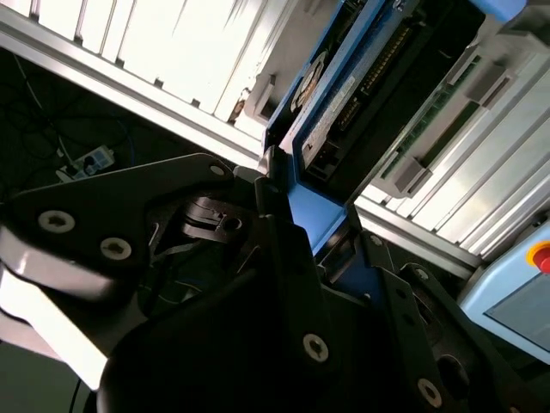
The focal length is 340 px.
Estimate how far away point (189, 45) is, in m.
0.32
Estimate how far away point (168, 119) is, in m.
0.35
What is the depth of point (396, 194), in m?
0.38
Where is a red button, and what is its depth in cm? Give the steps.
Location: (541, 258)
Edges: (541, 249), (541, 272)
Size in the image = 272 - 249 = 23 px
True size ≈ 2.6 cm
Depth = focal length × true size / size in the image = 340 × 2.6 / 23 = 38.4 cm
